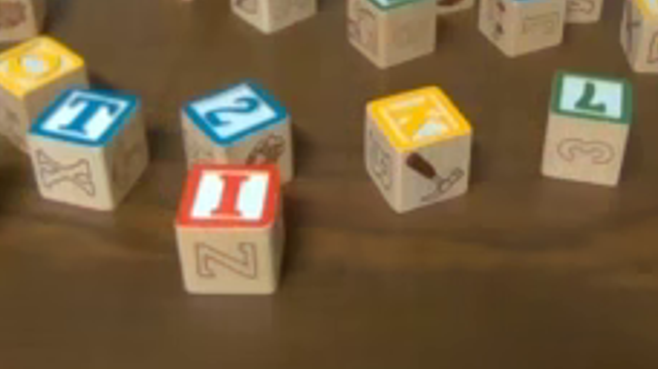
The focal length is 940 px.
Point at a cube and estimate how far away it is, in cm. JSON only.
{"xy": [419, 136], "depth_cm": 32.9}
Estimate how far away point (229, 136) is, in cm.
32.3
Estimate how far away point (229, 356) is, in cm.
28.5
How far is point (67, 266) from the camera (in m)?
0.313
